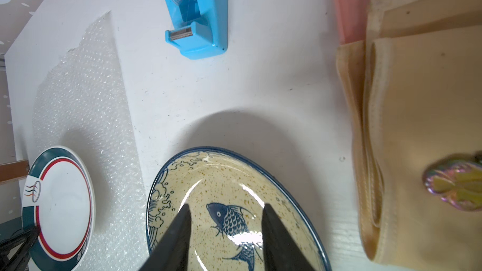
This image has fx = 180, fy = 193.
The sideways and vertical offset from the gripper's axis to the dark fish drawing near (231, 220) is 0.5 centimetres right and 8.2 centimetres down.
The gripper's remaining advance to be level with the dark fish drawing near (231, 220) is 5.1 centimetres.
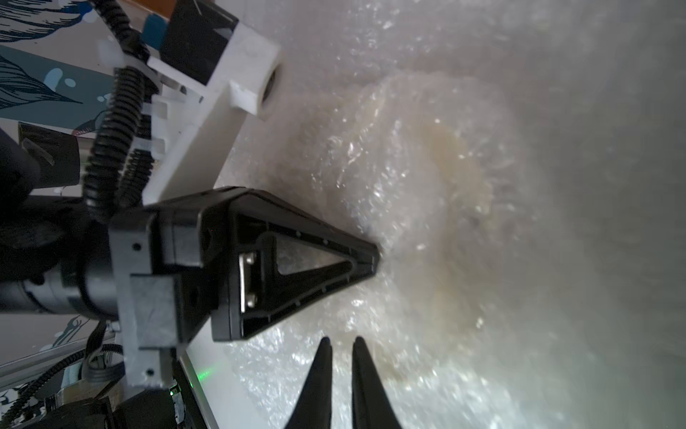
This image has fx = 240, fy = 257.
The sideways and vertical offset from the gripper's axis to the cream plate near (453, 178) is 4.9 centimetres right and 5.2 centimetres up.
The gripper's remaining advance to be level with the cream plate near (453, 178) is 4.0 centimetres.
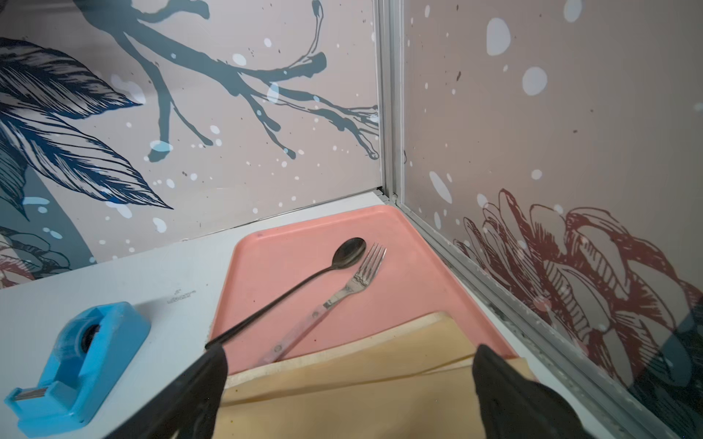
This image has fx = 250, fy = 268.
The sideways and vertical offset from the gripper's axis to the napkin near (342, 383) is 0.6 centimetres left and 12.1 centimetres down.
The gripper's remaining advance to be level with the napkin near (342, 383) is 6.4 centimetres.
